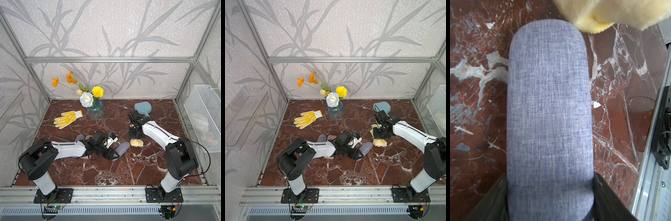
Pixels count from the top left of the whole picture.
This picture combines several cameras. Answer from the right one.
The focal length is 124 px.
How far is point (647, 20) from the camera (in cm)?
8.6
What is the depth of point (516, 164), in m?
0.08
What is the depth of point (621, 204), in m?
0.07
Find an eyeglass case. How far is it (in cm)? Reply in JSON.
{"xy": [550, 114], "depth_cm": 8.1}
